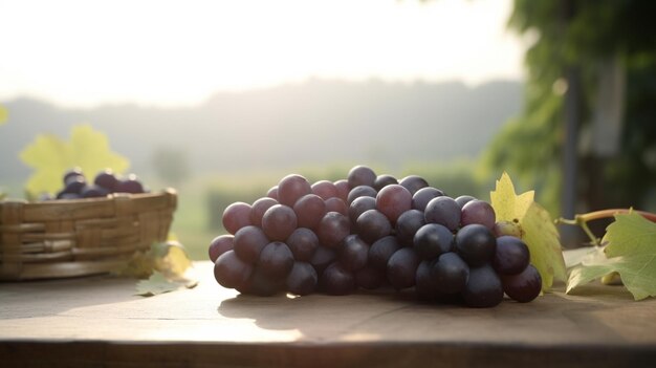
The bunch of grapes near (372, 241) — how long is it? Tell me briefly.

Around 18.5 cm, longest side.

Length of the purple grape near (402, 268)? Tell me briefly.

Around 2.4 cm, longest side.

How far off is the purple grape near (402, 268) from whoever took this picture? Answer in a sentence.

It's roughly 56.8 cm from the lens.

